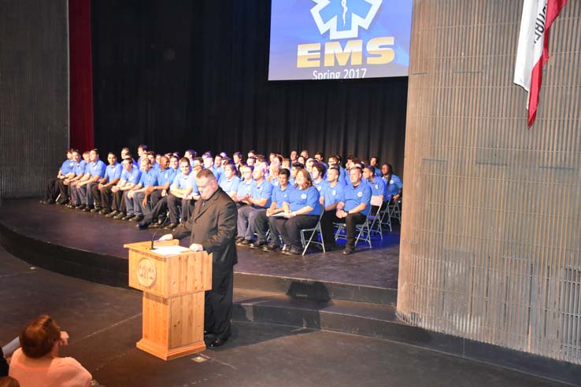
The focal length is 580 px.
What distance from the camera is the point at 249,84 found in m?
14.5

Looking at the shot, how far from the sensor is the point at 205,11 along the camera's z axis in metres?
14.8

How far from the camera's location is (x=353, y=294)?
5.88m

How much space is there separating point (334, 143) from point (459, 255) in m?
8.46

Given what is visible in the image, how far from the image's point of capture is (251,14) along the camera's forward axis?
14.1 meters

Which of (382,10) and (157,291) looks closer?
(157,291)

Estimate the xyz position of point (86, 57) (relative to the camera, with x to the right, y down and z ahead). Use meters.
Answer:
(-4.83, -3.24, 13.73)

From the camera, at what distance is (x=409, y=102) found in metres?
5.40

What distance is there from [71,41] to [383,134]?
757cm

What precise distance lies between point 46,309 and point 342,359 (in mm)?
3148

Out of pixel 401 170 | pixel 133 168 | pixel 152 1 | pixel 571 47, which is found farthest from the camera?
pixel 152 1

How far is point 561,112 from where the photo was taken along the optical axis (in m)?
4.55

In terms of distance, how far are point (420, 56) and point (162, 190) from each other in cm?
544

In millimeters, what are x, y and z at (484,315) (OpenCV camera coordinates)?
(1666, 1051, 4973)

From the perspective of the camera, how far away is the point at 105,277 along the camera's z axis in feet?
22.7

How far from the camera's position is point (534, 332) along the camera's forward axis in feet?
15.6

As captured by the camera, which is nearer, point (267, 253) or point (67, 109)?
point (267, 253)

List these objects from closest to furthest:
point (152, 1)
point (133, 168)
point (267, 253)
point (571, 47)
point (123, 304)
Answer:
1. point (571, 47)
2. point (123, 304)
3. point (267, 253)
4. point (133, 168)
5. point (152, 1)

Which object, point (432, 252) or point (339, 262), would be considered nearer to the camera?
point (432, 252)

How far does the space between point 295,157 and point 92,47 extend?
6055 millimetres

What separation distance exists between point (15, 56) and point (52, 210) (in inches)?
163

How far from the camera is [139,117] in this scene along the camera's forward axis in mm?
14992

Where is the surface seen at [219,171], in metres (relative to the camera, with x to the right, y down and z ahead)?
(-1.25, -0.38, 10.18)
